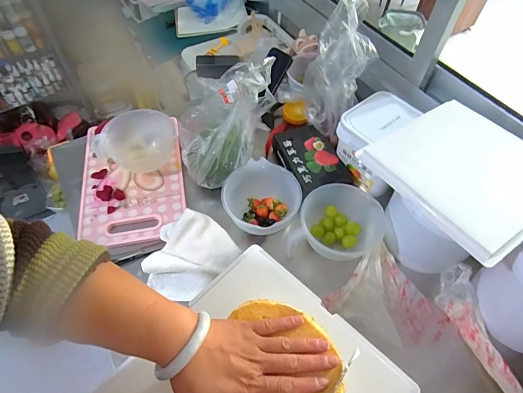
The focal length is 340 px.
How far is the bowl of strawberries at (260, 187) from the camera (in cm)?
73.2
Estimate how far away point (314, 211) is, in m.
0.65
